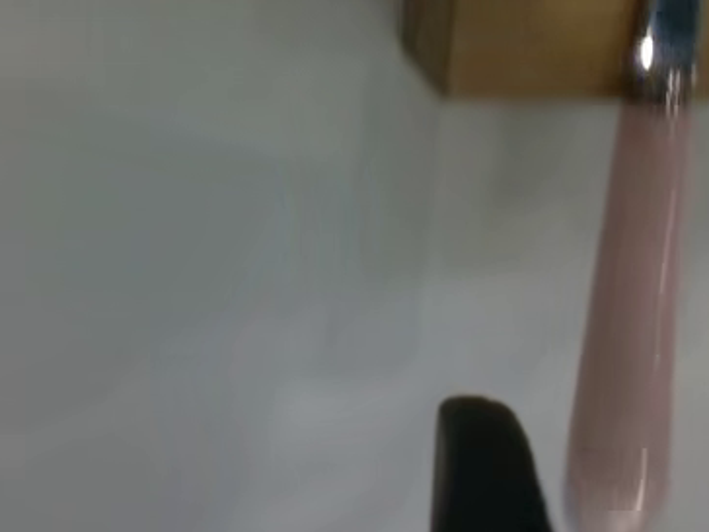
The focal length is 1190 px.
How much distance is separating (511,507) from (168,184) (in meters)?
0.116

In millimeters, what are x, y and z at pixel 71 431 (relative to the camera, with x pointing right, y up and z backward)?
(-52, -30, -218)

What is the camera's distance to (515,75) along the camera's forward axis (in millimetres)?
167

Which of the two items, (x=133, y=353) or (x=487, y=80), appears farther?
(x=133, y=353)

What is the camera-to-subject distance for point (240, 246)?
210 millimetres

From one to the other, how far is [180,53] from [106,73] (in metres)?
0.013

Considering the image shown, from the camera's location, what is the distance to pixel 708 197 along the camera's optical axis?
0.220 metres

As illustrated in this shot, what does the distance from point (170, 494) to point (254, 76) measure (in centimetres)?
8.1

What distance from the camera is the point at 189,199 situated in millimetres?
205

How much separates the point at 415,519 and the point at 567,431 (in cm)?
3.4

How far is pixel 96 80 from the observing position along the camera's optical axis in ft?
0.642

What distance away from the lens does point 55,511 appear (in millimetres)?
223

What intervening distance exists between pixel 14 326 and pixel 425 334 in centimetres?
7.4

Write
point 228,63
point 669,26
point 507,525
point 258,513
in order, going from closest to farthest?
point 507,525, point 669,26, point 228,63, point 258,513

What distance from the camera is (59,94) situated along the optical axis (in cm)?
19.5

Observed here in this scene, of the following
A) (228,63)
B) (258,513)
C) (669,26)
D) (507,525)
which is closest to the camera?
(507,525)

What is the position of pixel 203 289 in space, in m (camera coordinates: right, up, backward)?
(-0.027, -0.004, -0.212)

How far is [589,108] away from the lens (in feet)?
0.694

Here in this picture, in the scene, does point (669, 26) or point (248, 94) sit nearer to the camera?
point (669, 26)

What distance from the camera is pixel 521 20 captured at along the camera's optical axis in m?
0.164

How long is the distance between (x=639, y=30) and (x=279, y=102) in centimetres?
6.3

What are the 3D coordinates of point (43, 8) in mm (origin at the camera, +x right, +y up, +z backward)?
(-50, 42, -190)

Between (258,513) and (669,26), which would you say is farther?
(258,513)
